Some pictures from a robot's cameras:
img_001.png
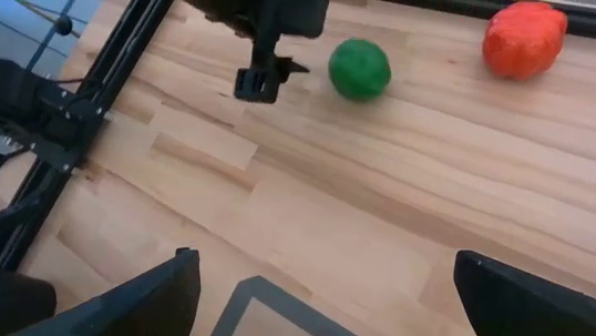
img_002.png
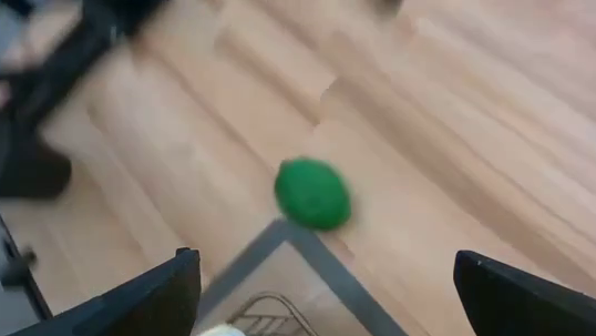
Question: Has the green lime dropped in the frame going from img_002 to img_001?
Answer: No.

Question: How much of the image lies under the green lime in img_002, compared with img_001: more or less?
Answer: Less.

